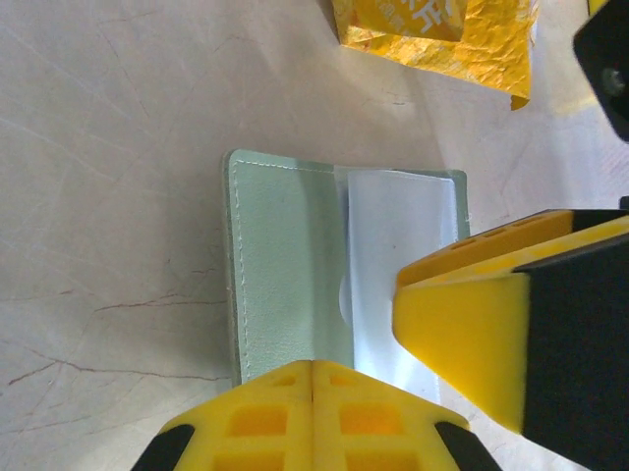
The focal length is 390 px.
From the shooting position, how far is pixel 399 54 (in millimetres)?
164

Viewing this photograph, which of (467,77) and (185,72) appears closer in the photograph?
(185,72)

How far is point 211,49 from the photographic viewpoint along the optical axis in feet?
0.416

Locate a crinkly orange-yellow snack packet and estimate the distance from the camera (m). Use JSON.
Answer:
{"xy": [442, 33], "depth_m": 0.120}

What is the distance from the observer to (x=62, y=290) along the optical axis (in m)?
0.098

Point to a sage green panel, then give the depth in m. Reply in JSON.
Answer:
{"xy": [286, 276], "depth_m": 0.142}

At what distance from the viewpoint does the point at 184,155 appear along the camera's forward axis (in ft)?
0.392

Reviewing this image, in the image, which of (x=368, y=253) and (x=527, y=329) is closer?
(x=527, y=329)

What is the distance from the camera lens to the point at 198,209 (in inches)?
4.79

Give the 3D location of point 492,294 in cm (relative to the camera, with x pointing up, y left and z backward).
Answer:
(-1.2, -3.9, -8.1)

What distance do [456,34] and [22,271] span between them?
13.7 centimetres

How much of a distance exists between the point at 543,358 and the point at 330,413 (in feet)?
0.148

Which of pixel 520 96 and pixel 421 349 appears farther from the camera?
pixel 520 96

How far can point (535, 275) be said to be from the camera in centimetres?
7.6

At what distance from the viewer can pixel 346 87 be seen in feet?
0.545

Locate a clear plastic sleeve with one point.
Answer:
(398, 236)

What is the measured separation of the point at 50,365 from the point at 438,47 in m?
0.174

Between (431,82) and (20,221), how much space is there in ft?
0.645

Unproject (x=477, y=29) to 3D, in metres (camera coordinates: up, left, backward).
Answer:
(0.083, -0.067, -0.152)

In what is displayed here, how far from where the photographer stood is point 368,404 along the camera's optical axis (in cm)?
7.1
